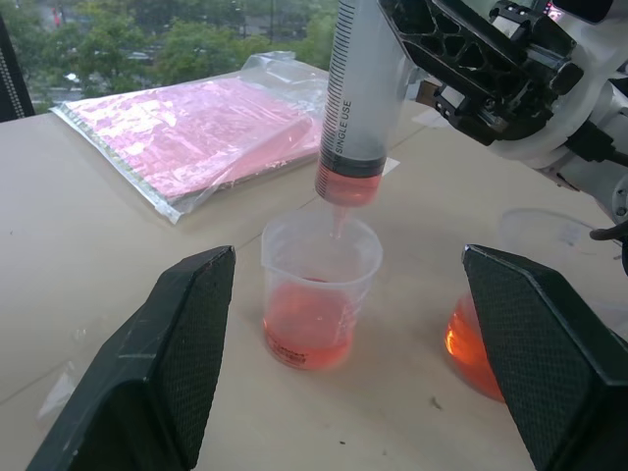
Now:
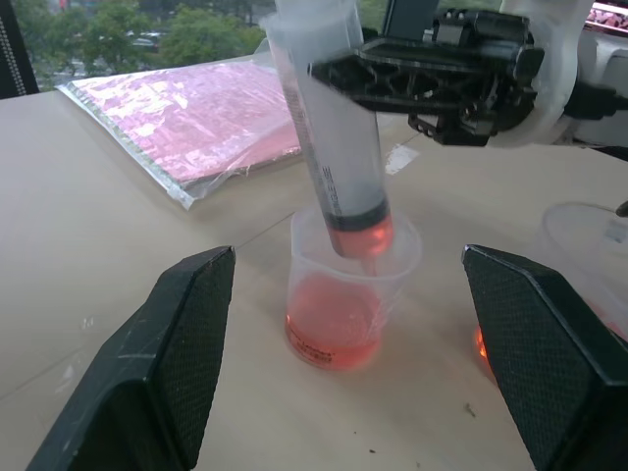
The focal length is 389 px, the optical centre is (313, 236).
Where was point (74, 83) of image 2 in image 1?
[67, 106]
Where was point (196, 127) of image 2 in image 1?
[184, 144]
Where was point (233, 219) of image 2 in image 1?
[217, 231]
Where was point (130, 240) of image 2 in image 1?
[120, 255]
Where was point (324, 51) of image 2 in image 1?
moved
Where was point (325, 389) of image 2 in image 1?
[299, 388]
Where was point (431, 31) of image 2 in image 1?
moved
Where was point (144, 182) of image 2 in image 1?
[134, 198]
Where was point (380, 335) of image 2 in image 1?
[352, 337]
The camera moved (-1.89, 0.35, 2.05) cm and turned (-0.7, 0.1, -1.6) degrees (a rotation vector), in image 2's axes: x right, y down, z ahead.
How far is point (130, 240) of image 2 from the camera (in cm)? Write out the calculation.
Same point in image 1: (120, 255)
Lens distortion: small
Without the rotation = (120, 255) rotated by (0.7, -0.1, 1.6) degrees = (119, 245)
Shift in x = 119 - 130 = -11 px
Pixels from centre = 119 - 313 = -194 px
Depth = (focal length * move right - pixels from centre * move ahead) / shift = (389 * (-1.89) - (-194) * 2.05) / (-11) = (-735.21 - (-397.7)) / (-11) = -337.51 / (-11) = 30.7 cm
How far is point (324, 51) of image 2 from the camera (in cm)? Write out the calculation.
Same point in image 1: it moved, so can't triangulate
Estimated depth ≈ 14.8 cm
